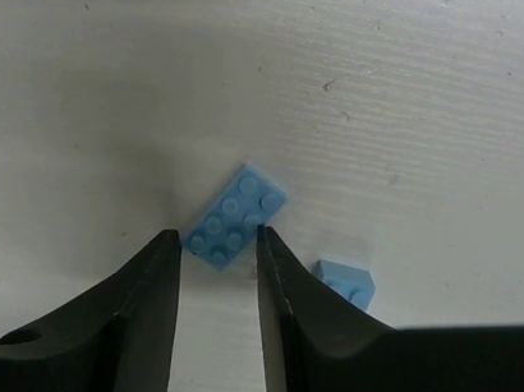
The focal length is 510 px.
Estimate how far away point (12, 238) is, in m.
0.16
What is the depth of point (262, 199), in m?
0.14
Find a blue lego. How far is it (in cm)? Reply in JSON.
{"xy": [251, 199], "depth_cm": 14.6}
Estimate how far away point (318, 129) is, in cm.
14.0
